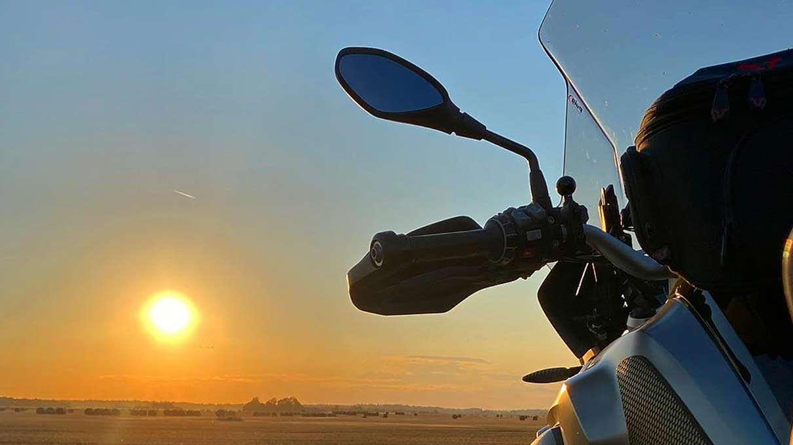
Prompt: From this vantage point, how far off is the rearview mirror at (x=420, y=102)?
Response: 111.0 centimeters

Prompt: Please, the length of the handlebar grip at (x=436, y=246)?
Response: 11.3 centimeters

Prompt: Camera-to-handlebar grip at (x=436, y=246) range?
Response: 90.3 centimeters

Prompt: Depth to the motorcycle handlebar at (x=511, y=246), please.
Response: 93.4 centimeters

